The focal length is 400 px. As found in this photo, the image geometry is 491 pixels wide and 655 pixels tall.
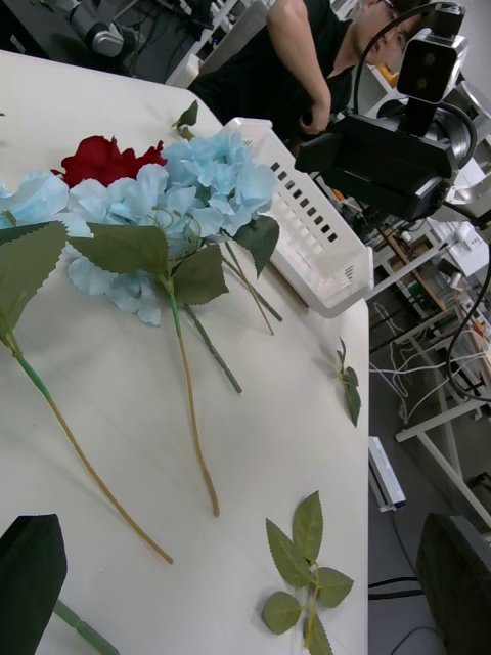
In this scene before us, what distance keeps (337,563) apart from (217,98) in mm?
1458

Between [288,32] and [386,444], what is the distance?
2.32 m

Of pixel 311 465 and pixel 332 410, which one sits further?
pixel 332 410

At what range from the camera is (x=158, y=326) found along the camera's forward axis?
412mm

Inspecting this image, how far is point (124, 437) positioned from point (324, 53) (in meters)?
1.50

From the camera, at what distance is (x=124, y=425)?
0.32m

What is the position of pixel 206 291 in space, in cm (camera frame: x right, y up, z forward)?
(-4.1, 4.1, 44.7)

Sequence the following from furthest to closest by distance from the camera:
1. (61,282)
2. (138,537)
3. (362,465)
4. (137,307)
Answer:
1. (362,465)
2. (137,307)
3. (61,282)
4. (138,537)

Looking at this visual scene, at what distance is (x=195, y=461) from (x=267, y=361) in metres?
0.21

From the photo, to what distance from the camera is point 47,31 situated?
1837mm

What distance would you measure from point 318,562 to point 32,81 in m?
0.64

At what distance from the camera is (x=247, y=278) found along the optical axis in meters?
0.63

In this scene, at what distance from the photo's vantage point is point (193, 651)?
0.26 meters

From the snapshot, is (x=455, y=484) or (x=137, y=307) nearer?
(x=137, y=307)

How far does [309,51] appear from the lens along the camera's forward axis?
48.65 inches

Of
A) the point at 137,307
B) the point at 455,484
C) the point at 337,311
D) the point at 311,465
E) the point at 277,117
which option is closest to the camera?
the point at 137,307

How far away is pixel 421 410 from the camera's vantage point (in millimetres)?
3342

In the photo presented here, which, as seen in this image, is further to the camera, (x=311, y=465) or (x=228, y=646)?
(x=311, y=465)

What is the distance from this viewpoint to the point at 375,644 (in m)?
1.55

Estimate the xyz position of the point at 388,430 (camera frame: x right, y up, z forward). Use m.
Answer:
(0.989, -0.702, 2.730)

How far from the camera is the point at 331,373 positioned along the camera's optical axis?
0.67 meters

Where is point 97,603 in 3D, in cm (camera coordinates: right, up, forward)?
(-8.6, -16.3, 23.4)

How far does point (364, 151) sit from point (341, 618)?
1.405 ft
